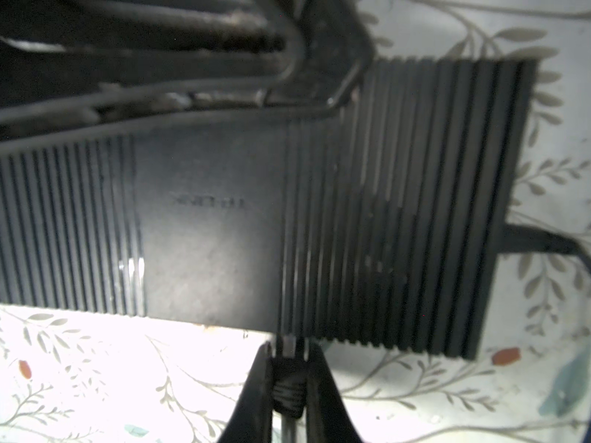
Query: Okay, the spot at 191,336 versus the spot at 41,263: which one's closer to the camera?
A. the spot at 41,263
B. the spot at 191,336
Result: A
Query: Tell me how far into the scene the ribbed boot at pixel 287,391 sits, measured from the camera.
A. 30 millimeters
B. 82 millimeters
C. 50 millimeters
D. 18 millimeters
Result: B
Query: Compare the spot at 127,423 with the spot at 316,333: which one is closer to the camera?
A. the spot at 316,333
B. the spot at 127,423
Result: A
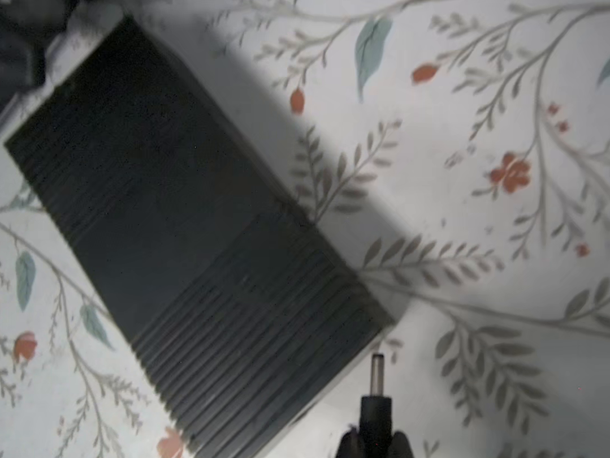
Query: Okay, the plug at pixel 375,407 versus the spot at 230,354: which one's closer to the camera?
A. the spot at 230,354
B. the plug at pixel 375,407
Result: B
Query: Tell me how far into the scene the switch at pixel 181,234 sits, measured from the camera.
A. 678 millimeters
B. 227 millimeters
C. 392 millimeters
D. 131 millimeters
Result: D
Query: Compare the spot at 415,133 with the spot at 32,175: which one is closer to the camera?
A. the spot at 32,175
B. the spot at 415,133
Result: B
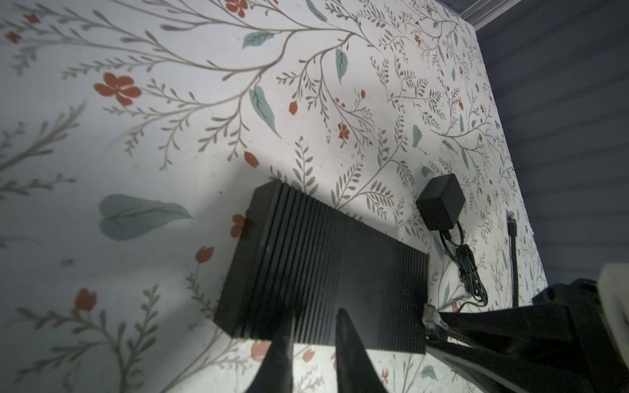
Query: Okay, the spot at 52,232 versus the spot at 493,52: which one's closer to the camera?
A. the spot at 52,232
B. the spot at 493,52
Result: A
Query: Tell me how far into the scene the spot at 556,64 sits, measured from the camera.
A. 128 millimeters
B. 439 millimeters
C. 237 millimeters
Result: B
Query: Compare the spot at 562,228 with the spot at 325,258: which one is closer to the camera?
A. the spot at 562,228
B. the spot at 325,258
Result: B
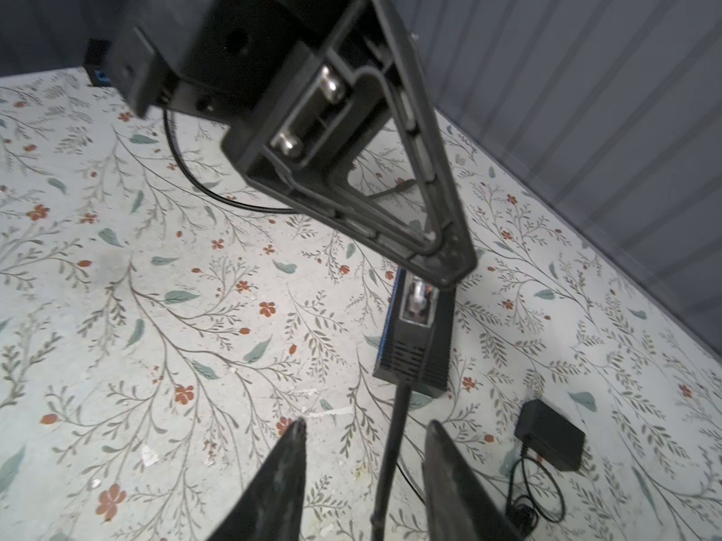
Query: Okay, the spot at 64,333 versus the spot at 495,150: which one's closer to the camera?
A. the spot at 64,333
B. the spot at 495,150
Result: A
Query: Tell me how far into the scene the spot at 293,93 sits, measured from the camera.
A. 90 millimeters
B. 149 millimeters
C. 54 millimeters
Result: A
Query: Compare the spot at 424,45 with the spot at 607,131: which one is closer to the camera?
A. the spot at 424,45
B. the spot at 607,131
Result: B
